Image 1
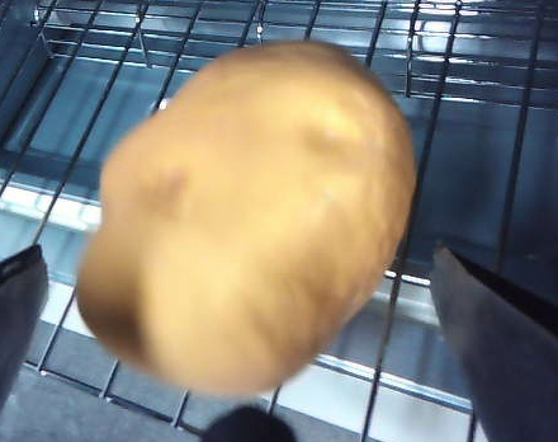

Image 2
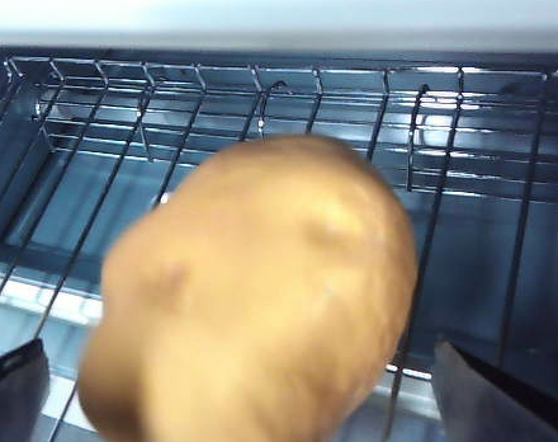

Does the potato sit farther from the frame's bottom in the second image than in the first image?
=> No
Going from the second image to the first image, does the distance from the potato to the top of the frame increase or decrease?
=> Decrease
